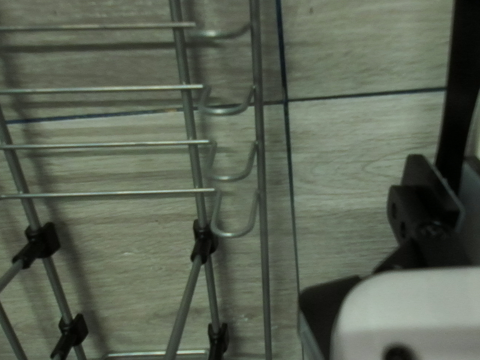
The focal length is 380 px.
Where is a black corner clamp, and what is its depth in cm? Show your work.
Pixel: (42, 244)
Edges: (25, 229), (41, 258)
Span in the image = sqrt((41 - 25)^2 + (258 - 229)^2) = 33 px
True span ≈ 1.7 cm
Depth = focal length * true span / span in the image = 380 * 1.7 / 33 = 19.6 cm
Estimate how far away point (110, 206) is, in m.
0.214
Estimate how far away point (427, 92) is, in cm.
19.1
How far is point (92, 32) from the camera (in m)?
0.173
